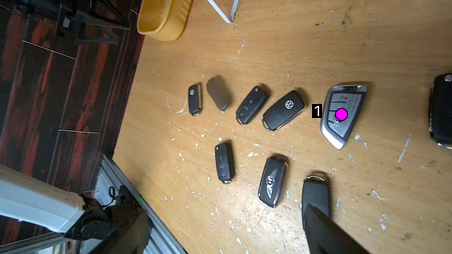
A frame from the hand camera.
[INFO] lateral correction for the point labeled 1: Right 15 centimeters.
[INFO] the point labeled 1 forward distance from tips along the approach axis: 13 centimeters.
